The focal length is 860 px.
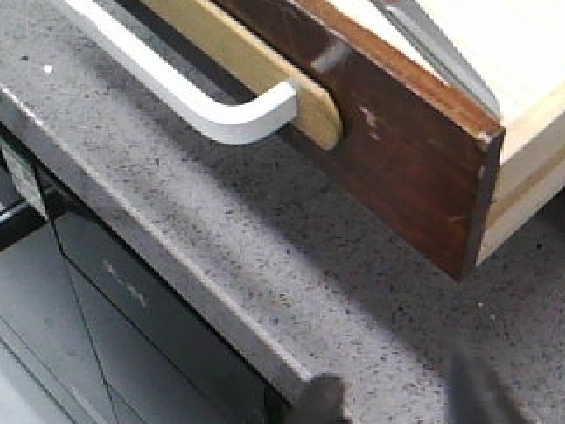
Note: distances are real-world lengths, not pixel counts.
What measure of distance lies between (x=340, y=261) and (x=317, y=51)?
0.562ft

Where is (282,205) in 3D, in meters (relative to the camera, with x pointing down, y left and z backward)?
(-0.003, 0.000, -0.450)

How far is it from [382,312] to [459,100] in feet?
0.610

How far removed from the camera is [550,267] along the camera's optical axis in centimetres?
42.5

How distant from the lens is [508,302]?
413mm

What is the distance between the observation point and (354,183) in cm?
31.0

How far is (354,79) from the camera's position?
26.9 cm

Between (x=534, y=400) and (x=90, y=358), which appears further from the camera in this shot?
(x=90, y=358)

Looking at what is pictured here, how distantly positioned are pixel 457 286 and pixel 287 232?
90 millimetres

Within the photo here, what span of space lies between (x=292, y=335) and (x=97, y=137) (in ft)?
0.527

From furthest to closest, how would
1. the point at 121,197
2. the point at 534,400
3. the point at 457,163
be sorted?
the point at 121,197 > the point at 534,400 > the point at 457,163

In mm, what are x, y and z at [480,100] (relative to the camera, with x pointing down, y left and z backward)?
(-43, -77, -328)

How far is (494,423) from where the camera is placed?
0.304 ft

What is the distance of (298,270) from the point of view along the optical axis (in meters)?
0.425

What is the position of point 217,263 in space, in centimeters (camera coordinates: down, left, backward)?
(2.5, 3.1, -42.9)

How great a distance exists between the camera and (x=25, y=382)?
4.386ft

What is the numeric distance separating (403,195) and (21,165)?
0.384 m

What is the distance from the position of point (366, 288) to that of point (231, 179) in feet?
0.315

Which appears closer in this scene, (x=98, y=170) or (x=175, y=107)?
(x=175, y=107)

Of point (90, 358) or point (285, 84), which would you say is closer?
point (285, 84)

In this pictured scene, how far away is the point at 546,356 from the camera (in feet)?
1.296

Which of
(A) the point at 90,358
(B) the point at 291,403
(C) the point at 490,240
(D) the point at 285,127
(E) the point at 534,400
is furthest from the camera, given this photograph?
(A) the point at 90,358

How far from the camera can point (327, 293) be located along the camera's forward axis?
417mm
